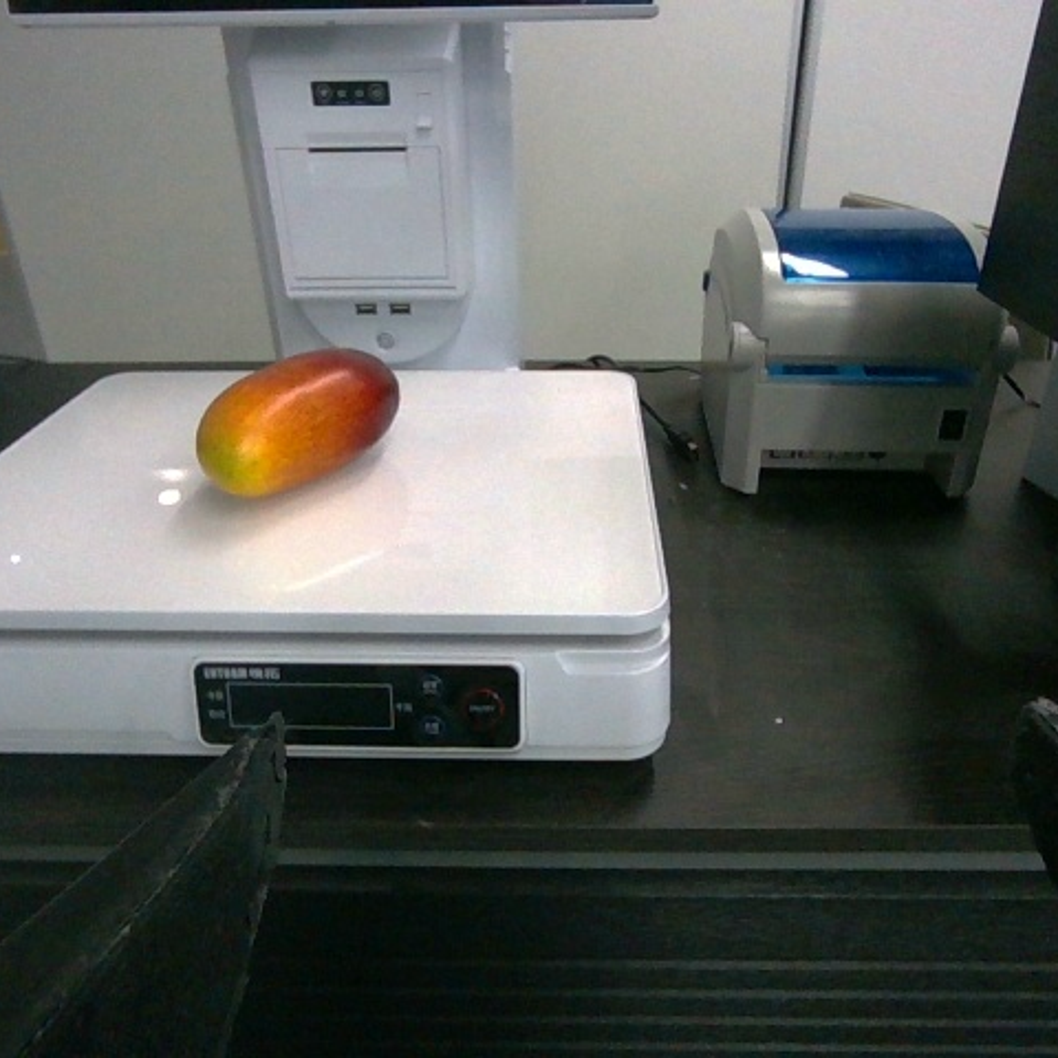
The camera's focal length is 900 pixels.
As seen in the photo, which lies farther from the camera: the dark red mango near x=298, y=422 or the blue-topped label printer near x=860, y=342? the blue-topped label printer
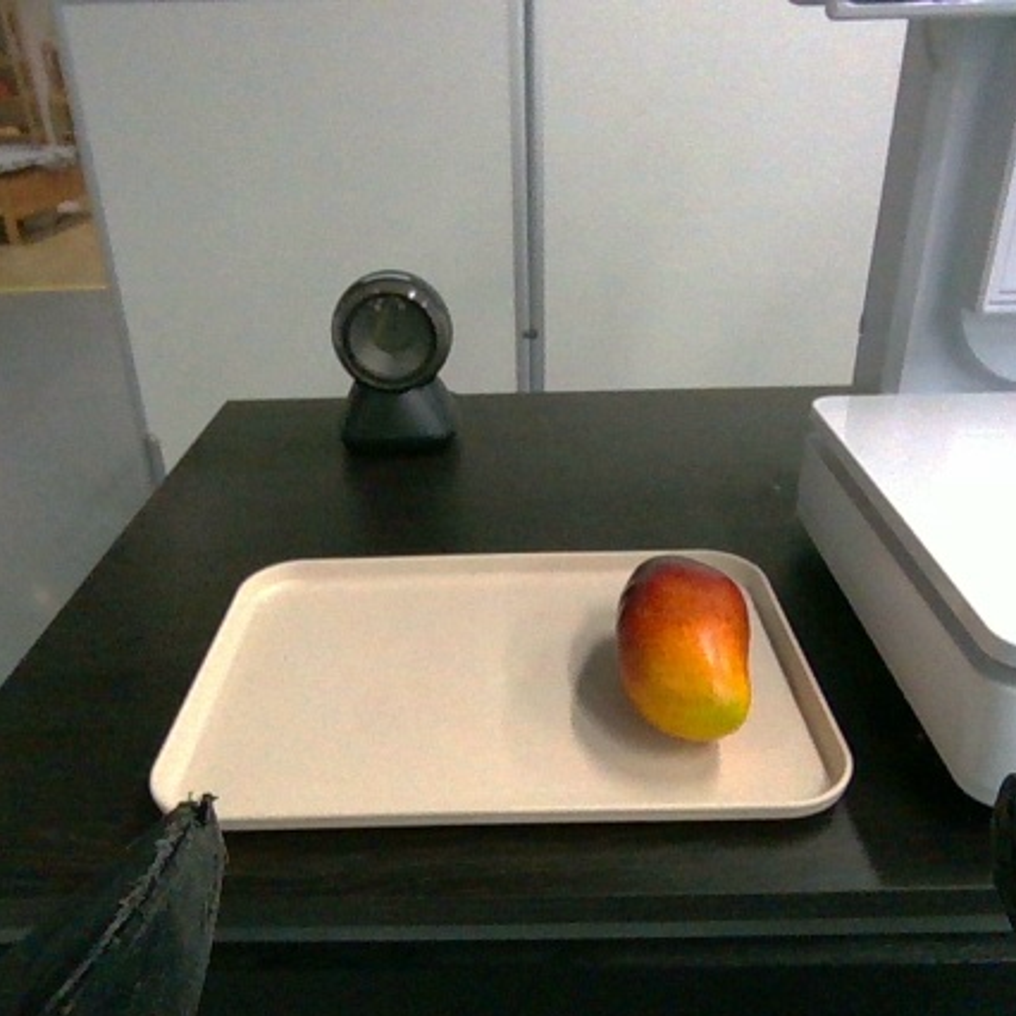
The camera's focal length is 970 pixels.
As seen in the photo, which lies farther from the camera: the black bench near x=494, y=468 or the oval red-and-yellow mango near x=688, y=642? the black bench
